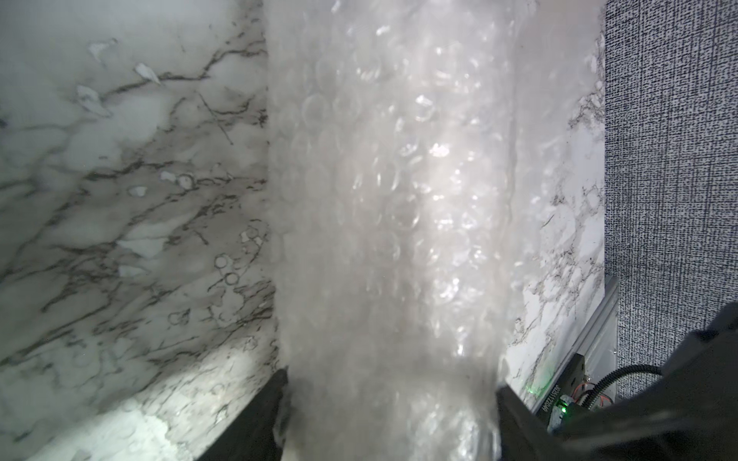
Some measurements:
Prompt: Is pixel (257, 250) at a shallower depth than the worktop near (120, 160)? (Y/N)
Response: N

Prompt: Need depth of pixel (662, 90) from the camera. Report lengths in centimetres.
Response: approximately 37.4 centimetres

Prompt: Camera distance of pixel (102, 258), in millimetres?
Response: approximately 84 millimetres

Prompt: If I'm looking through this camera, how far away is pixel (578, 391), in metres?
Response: approximately 0.364 metres

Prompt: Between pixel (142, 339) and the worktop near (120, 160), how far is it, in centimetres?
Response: approximately 5.9 centimetres

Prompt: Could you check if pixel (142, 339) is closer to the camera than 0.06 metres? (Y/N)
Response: N

